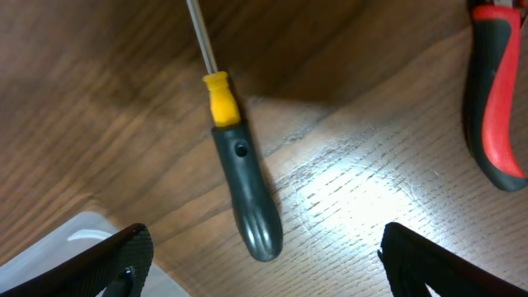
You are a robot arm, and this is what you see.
Question: Of left or right, which half of the picture contains the red-and-black handle?
Answer: Right.

Question: If the robot's rightward approach in the camera view was meant to end in line with the red-and-black handle, which error did it make, stopped short or overshot?
Answer: Stopped short.

